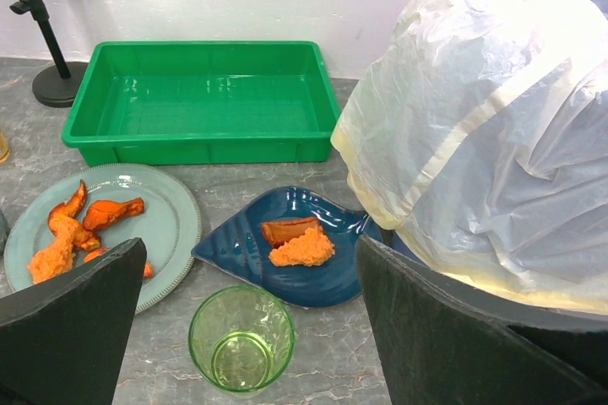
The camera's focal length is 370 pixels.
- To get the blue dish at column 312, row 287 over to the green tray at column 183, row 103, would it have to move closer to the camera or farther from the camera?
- farther
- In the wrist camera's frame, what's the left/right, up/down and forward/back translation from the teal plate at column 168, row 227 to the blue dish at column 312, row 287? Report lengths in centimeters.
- right: 16.7 centimeters / down: 6.2 centimeters / back: 4.6 centimeters
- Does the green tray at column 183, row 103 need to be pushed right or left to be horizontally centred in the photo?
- right
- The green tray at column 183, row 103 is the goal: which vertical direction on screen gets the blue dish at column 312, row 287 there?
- up
